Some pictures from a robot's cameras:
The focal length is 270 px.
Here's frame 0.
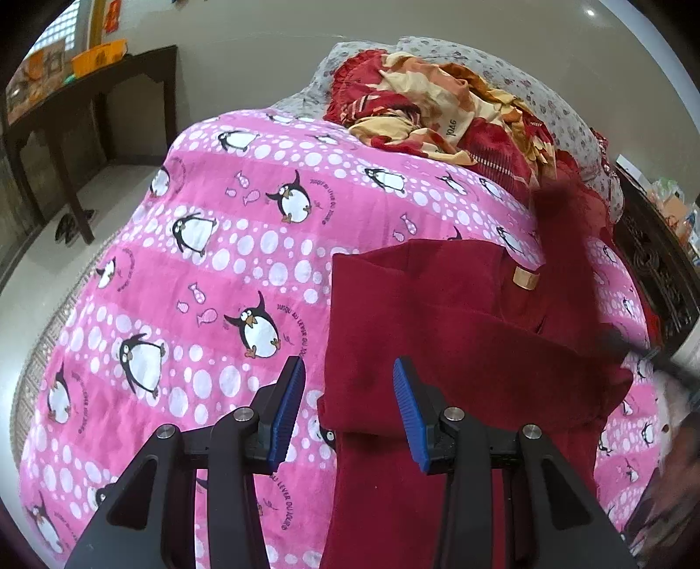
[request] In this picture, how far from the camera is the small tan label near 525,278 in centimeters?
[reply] 25.0 centimetres
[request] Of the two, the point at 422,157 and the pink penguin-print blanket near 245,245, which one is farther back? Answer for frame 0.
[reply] the point at 422,157
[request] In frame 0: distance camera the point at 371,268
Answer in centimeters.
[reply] 22.4 centimetres
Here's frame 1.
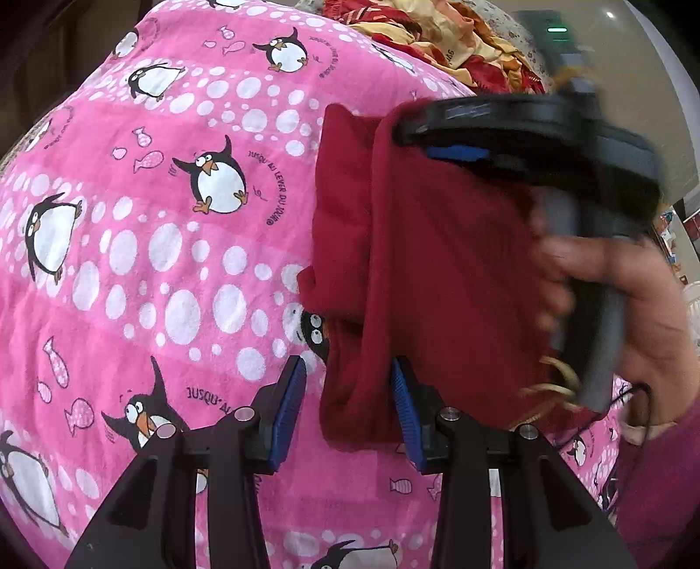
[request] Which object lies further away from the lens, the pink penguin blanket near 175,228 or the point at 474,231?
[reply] the point at 474,231
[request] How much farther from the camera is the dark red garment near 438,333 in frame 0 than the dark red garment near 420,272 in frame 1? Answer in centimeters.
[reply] 8.6 centimetres
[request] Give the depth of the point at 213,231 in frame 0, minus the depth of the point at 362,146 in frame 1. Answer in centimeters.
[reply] 9.9 centimetres
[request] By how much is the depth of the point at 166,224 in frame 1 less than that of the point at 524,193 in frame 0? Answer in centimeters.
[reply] 49.1 centimetres
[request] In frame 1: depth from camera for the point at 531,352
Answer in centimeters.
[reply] 13.9 centimetres
